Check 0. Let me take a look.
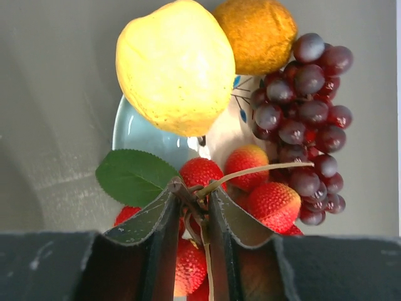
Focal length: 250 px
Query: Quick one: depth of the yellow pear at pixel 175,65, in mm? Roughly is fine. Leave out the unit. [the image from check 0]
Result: 127
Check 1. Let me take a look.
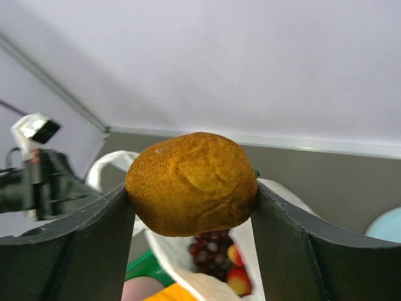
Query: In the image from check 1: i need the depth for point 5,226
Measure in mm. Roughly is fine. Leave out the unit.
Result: 694
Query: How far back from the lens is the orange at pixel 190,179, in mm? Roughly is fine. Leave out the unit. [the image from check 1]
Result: 110
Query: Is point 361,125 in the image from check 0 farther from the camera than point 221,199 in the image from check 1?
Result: Yep
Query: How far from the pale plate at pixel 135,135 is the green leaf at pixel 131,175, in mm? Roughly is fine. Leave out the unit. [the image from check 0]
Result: 35
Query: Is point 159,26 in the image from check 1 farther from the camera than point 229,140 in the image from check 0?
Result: Yep
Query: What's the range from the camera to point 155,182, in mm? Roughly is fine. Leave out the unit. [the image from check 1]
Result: 113
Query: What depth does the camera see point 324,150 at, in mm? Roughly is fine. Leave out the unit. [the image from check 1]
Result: 532
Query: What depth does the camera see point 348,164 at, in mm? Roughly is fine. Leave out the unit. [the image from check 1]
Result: 496
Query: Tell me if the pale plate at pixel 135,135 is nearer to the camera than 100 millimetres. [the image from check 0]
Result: Nope
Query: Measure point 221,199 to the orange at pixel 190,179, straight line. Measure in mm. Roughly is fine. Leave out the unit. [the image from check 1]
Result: 17
